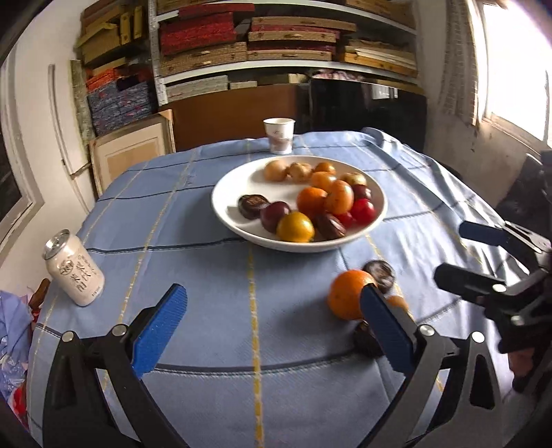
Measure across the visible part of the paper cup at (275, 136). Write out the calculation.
Real size ≈ 6.6 cm
Edge pixels: (266, 136), (293, 136)
Size in pixels = 293 − 266 = 27 px
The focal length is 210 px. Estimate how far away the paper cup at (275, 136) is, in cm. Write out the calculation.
Depth = focal length × real size ÷ size in pixels = 210 × 6.6 ÷ 27 = 51.3 cm
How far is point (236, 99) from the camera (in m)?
1.107
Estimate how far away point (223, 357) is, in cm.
16.0
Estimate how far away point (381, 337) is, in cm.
7.8
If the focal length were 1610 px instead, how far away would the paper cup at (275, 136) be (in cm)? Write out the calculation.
Depth = focal length × real size ÷ size in pixels = 1610 × 6.6 ÷ 27 = 393.6 cm
